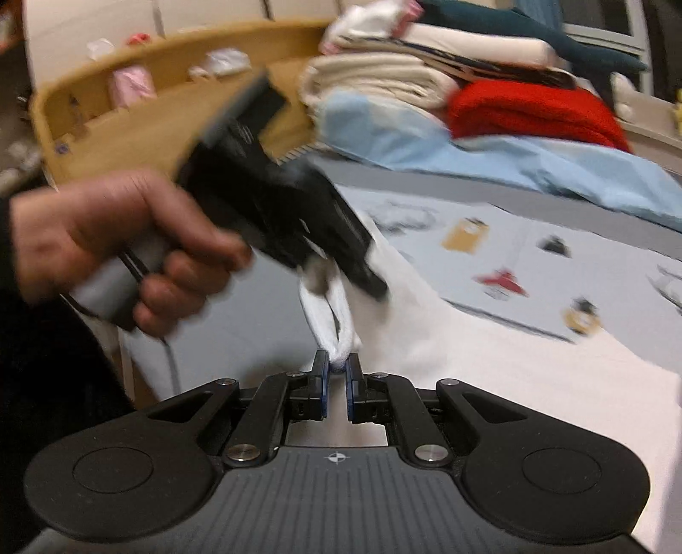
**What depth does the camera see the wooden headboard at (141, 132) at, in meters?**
~0.752 m

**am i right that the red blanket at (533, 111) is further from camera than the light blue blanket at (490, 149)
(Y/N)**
N

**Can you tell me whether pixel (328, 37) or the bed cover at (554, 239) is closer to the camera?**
The bed cover at (554, 239)

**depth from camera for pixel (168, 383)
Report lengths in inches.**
~15.7 in

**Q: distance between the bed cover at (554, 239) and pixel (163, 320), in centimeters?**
~61.7 cm

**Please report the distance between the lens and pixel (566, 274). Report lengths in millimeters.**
~419 mm

